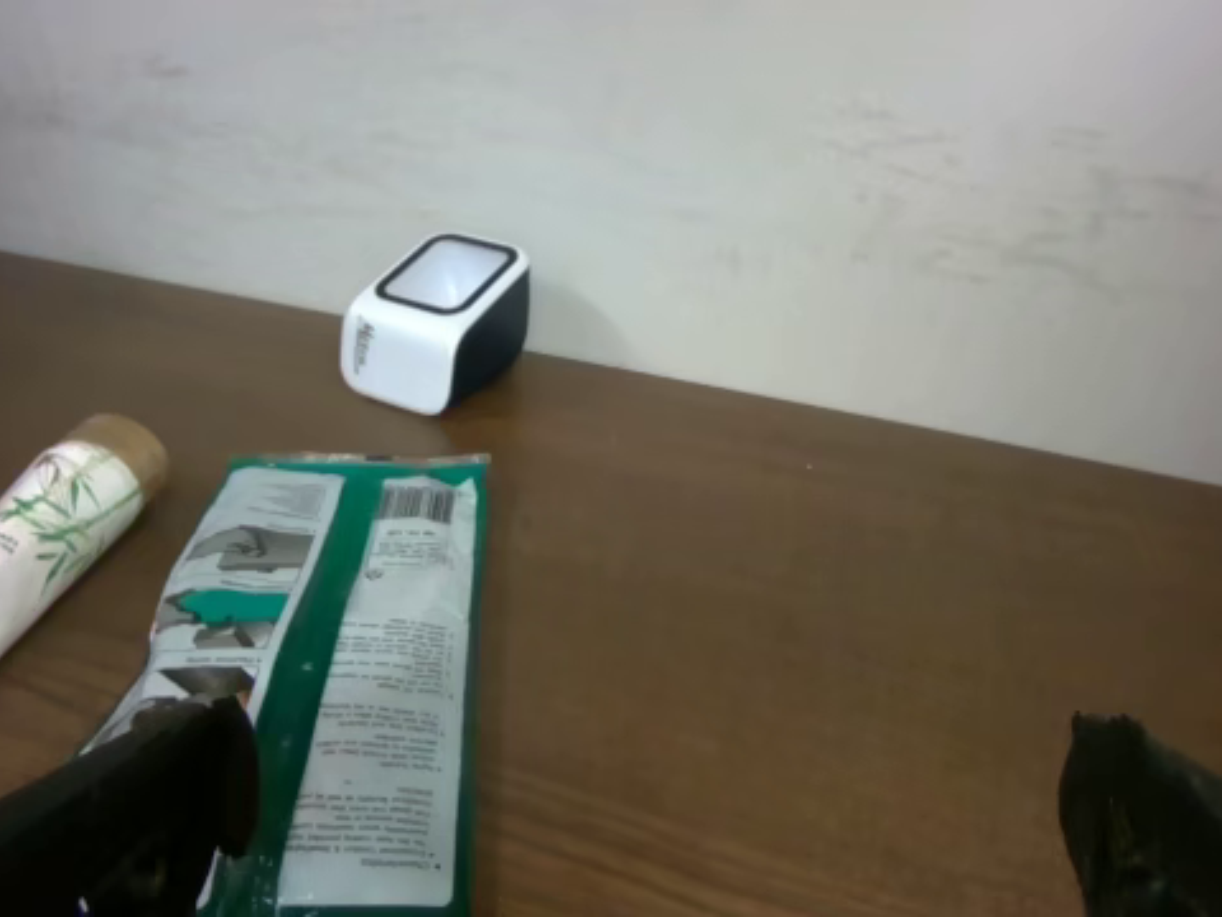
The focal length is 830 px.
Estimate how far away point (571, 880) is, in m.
0.268
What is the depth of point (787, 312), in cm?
59.4
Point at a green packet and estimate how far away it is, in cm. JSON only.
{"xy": [319, 607], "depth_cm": 33.8}
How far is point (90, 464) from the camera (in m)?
0.370
